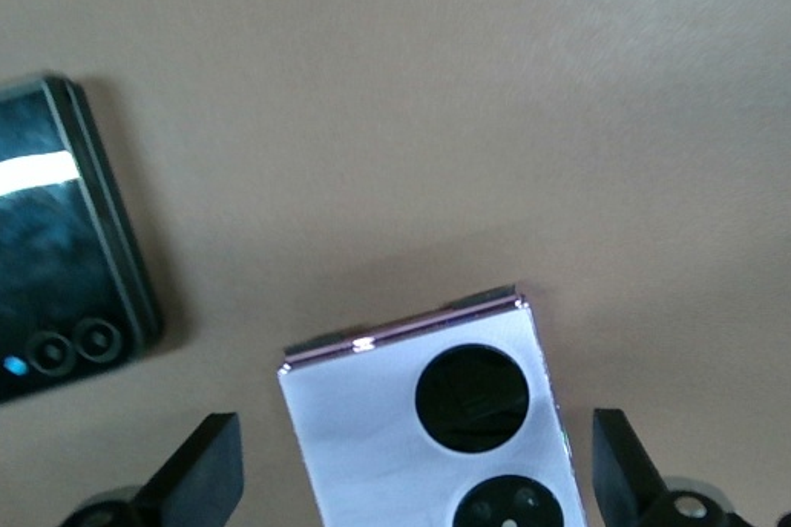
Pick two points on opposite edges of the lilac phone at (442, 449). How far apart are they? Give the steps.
Real size ≈ 7.2 cm
Edge pixels: (312, 485), (558, 418)
Apparent size = √((558 − 312)² + (485 − 418)²) = 255 px
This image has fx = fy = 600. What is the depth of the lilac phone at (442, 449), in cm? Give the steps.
Distance from the camera = focal length × real size / apparent size = 600 × 7.2 / 255 = 16.9 cm
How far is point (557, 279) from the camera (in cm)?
18.0
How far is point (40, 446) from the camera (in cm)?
17.9
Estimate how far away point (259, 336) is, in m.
0.179
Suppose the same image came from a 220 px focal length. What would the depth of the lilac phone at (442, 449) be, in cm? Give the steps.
Distance from the camera = focal length × real size / apparent size = 220 × 7.2 / 255 = 6.2 cm
